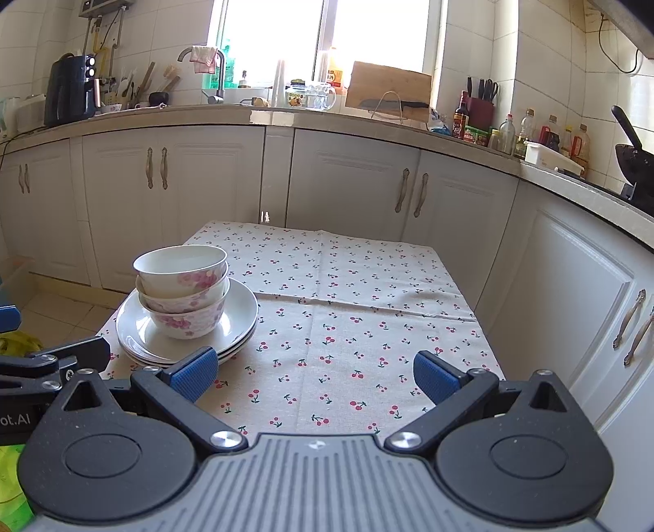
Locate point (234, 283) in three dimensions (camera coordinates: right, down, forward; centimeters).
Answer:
(-11.2, 0.3, 40.9)

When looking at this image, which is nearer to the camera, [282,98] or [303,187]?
[303,187]

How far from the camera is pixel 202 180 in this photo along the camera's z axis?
0.901 m

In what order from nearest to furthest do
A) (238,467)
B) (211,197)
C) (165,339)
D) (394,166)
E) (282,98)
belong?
(238,467)
(165,339)
(394,166)
(211,197)
(282,98)

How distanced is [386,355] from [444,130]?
3.716ft

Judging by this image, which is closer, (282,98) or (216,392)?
(216,392)

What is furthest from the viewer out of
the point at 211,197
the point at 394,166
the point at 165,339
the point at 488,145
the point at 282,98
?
the point at 282,98

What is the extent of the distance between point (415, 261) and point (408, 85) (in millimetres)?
922

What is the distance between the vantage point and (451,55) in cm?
102.2

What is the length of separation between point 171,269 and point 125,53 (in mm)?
1581

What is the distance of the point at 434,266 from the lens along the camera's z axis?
0.627 metres

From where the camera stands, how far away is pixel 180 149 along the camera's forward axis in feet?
2.779

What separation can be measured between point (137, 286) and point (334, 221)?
0.735 m

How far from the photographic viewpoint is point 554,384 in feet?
0.210

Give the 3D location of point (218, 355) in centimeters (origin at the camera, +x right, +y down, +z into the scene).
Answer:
(-10.1, 7.7, 29.9)

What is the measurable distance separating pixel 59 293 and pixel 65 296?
0.156 feet

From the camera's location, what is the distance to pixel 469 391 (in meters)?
0.075

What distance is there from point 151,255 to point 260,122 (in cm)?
60.5

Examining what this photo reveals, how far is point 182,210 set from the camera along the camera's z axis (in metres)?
0.953

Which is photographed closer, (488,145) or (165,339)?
(165,339)

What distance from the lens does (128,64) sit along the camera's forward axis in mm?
1041

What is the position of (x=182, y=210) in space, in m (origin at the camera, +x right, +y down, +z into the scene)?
(-0.460, -0.240, 0.953)

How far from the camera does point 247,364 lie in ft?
1.117
